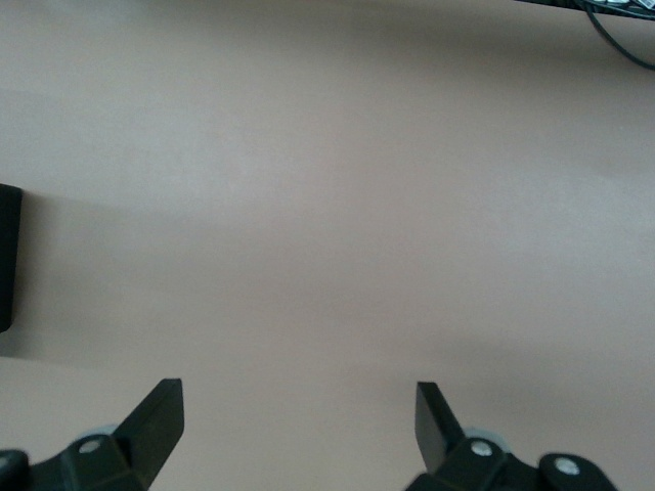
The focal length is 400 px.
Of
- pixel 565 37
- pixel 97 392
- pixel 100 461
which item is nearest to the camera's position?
pixel 100 461

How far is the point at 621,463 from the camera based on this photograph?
0.576 metres

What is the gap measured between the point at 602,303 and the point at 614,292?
2.4 cm

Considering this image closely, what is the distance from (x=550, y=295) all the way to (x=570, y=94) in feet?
0.951

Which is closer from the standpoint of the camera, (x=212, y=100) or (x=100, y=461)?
(x=100, y=461)

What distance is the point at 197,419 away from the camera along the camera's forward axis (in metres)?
0.602

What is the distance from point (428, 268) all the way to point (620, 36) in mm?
425

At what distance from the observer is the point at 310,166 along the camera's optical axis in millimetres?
581

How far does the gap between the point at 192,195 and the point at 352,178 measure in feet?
0.783

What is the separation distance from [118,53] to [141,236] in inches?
10.86

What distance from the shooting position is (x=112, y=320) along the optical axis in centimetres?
60.2

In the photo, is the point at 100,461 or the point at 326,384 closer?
the point at 100,461

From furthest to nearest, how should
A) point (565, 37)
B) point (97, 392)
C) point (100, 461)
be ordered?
point (97, 392) > point (565, 37) > point (100, 461)

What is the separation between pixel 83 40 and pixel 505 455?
73.5 cm

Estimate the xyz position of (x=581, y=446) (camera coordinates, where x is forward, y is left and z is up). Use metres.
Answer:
(0.578, -0.371, -0.294)

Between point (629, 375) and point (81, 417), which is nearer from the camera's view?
point (629, 375)

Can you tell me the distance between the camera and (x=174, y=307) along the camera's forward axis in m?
0.597

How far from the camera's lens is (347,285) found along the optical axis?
0.585m

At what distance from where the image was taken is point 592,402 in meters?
0.576

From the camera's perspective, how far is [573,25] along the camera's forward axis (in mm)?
558

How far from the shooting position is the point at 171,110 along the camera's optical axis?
0.586m

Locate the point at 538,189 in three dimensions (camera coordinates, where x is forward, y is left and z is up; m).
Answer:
(0.569, -0.301, 0.083)

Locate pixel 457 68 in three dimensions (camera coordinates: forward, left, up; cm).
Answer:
(56.7, -18.4, 25.8)
